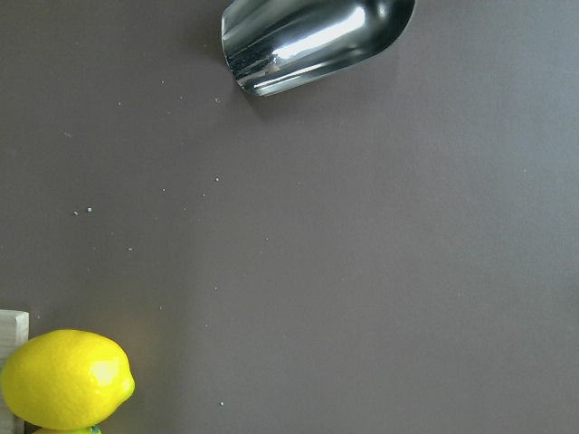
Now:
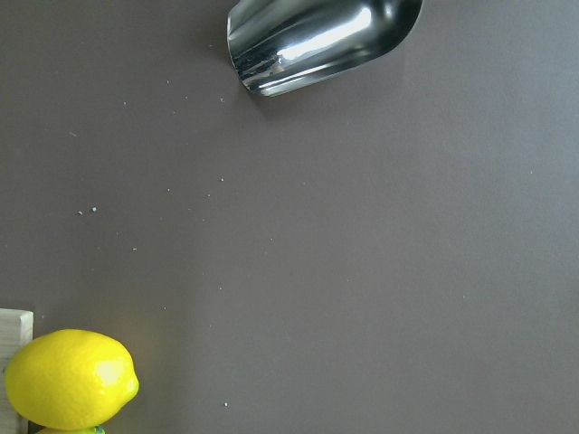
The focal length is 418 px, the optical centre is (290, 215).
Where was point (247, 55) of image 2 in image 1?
[241, 55]
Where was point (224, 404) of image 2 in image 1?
[220, 403]
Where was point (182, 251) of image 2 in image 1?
[177, 251]
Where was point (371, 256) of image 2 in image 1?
[366, 255]
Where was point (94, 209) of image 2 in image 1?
[89, 209]
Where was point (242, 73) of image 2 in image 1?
[236, 73]
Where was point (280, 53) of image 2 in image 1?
[274, 53]
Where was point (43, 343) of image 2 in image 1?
[39, 343]
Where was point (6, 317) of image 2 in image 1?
[2, 318]
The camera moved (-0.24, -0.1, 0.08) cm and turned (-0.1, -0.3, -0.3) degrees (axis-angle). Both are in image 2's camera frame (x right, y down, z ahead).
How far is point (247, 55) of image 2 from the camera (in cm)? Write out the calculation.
Same point in image 1: (241, 55)
Lens distortion: small
Without the rotation = (241, 55) rotated by (0.1, 0.3, 0.3) degrees = (244, 54)
Shift in x = 244 - 247 = -3 px, too small to triangulate
Estimated depth: about 32.0 cm
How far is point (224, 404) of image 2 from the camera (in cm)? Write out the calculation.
Same point in image 1: (220, 403)
Lens distortion: small
Without the rotation = (220, 403) rotated by (0.1, 0.3, 0.3) degrees = (221, 402)
Shift in x = 221 - 224 = -3 px, too small to triangulate
Estimated depth: about 34.0 cm
